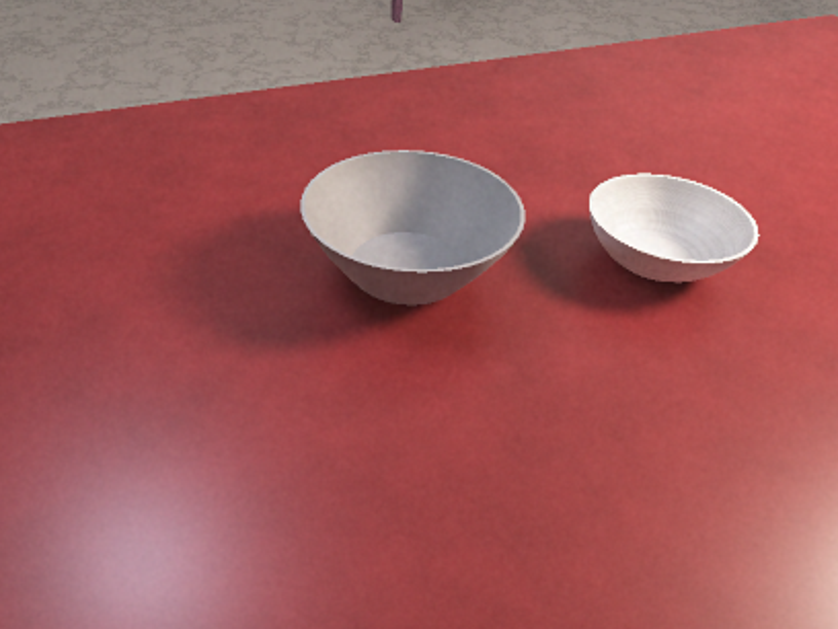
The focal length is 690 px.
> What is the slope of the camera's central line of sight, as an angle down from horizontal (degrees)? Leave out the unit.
41
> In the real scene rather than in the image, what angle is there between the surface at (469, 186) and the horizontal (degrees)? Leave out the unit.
62
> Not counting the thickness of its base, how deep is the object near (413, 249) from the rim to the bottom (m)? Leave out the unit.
0.059
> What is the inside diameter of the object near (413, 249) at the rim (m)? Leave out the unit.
0.168
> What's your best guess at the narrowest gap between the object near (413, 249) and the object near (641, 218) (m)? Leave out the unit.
0.065
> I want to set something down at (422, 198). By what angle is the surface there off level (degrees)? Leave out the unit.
56
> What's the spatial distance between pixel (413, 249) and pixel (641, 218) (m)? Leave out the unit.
0.212
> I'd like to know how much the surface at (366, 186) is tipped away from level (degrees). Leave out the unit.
59
